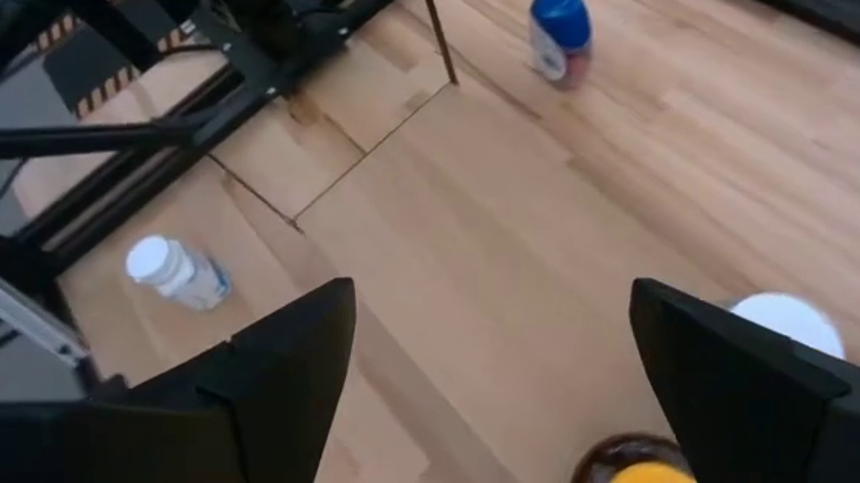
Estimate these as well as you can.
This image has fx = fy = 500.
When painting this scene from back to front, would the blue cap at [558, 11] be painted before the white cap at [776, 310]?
yes
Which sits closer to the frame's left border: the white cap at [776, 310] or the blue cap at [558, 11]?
the blue cap
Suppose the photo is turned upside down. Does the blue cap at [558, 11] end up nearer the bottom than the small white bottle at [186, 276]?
yes
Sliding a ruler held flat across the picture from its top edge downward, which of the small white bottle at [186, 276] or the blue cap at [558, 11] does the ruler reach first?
the blue cap
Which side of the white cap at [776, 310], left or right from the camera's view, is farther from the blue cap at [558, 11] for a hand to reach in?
right
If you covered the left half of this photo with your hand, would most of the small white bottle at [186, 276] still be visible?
no
